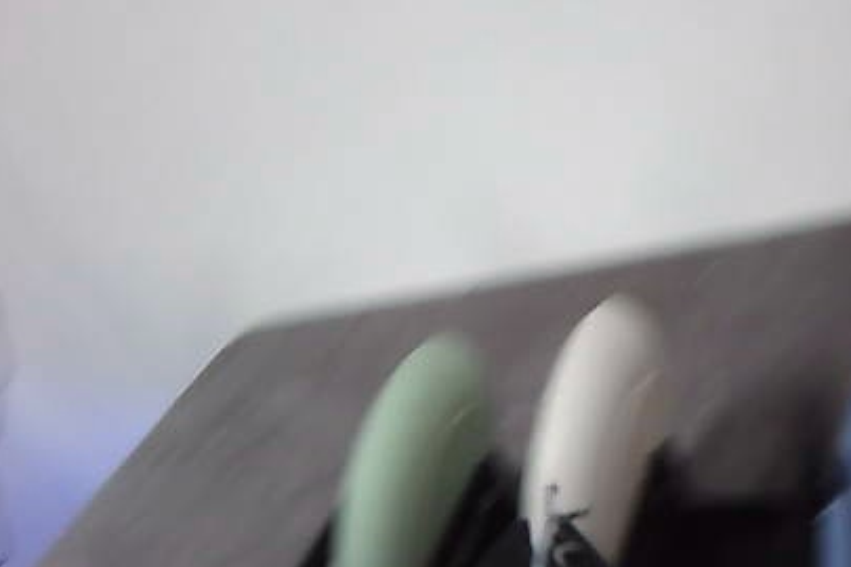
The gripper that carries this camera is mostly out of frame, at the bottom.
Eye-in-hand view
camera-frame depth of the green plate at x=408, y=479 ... 53.6 cm
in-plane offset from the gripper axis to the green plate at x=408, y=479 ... Left 7.7 cm / down 18.4 cm
